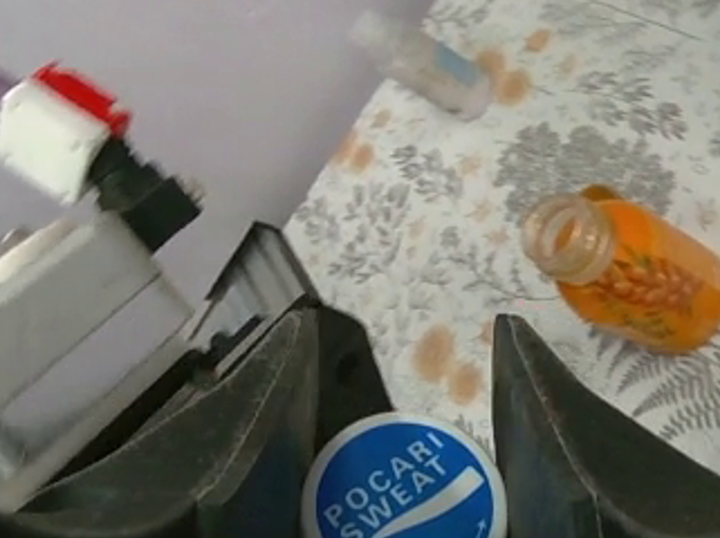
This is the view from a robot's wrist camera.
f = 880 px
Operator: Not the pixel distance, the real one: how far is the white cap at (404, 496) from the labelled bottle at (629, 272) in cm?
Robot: About 30.9 cm
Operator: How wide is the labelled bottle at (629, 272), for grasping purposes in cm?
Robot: About 6.0 cm
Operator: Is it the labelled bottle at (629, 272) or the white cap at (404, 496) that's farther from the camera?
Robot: The labelled bottle
